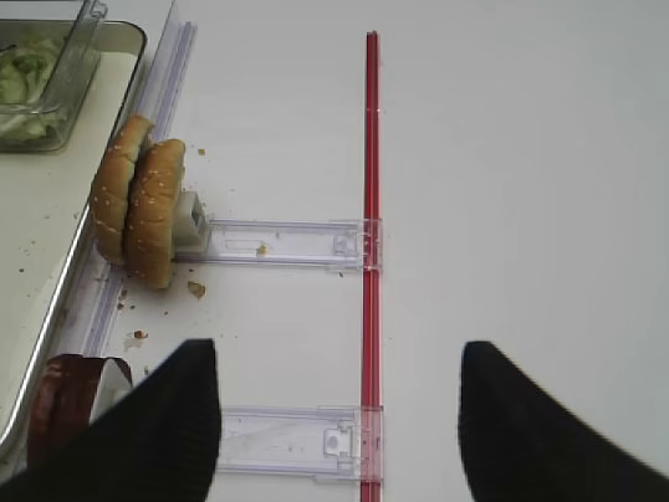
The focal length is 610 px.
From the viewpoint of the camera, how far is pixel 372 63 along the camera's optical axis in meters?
0.509

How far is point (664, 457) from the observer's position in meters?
0.332

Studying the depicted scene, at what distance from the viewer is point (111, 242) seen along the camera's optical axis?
341 millimetres

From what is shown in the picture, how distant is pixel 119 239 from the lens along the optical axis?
0.340 metres

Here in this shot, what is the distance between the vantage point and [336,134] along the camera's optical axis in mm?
463

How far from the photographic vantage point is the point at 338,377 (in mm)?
356

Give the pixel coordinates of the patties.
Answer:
(65, 401)

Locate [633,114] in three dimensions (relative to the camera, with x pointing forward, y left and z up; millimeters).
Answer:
(476, -236, 108)

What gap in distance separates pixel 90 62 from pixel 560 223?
0.380 meters

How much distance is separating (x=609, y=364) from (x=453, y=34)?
0.317 m

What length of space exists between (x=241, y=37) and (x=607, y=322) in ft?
1.219

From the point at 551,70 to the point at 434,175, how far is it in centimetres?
16.0

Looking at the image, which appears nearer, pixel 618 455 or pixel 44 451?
pixel 618 455

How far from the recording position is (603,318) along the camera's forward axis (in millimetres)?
377

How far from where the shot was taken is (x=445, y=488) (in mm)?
323

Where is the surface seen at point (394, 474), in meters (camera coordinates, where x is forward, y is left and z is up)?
(0.327, -0.032, -0.117)

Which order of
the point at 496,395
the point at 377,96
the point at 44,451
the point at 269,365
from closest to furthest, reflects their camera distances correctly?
the point at 496,395 → the point at 44,451 → the point at 269,365 → the point at 377,96

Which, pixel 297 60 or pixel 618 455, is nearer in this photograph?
pixel 618 455
